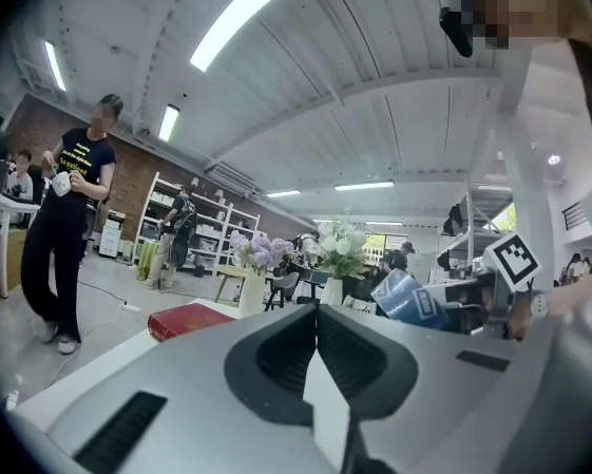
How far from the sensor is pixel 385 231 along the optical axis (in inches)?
176.98

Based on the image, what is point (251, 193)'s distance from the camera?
4625 mm

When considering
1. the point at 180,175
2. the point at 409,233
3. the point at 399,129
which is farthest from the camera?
the point at 409,233

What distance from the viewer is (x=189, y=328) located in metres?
0.31

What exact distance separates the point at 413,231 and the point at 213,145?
6023mm

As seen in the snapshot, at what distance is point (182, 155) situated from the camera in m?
3.37

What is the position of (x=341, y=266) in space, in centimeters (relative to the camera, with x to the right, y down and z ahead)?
(13.9, 9.3, 47.7)

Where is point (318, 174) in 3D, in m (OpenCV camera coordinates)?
(0.492, -1.429, 3.454)

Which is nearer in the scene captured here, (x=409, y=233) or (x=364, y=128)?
(x=364, y=128)

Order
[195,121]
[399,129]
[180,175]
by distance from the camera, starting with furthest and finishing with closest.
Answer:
[180,175] > [195,121] > [399,129]

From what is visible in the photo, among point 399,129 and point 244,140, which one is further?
point 244,140

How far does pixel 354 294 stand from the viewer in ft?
5.47

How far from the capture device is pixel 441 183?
214.1 centimetres

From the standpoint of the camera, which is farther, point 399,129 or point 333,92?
point 399,129

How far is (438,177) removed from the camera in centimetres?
212.9

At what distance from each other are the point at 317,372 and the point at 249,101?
9.049ft

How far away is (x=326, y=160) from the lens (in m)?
2.88

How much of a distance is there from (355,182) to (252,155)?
2359 mm

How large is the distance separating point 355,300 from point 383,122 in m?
2.28

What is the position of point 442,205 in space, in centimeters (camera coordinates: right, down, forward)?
(379.2, -79.5, 309.8)

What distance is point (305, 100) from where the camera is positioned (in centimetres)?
164.5

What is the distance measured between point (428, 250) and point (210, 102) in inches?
250.97

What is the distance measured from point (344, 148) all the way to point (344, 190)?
5.066 ft
